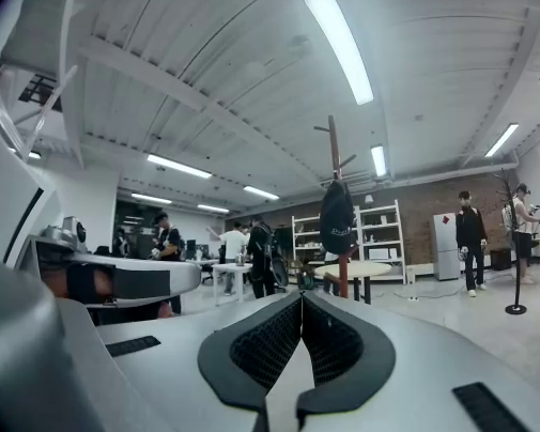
[request] Quick check: how far is the spot at 272,173 from the stand at 334,151?
[reply] 11.2 feet or so.
[request] What is the Euclidean distance between the spot at 428,227 and the spot at 422,216?
[reply] Somewhere around 1.0 feet.
[request] For this image, determine the depth of the stand at 334,151.
[reply] Roughly 2.2 feet.
[request] Distance between the spot at 248,96 and the spot at 365,169 please
[reply] The distance is about 10.2 feet.
[request] I want to know how far the spot at 248,96 is from the camera.
[reply] The spot at 248,96 sits about 5.9 feet away.
[request] Quick check: how far is the spot at 173,301 from the spot at 272,113?
[reply] Somewhere around 9.7 feet.
[request] Which one is deeper in the image, the spot at 365,169 or the spot at 173,301?
[reply] I think the spot at 365,169.
[request] Tell me how far into the scene the spot at 428,227 sits, measured from the camera.
[reply] About 8.9 feet from the camera.
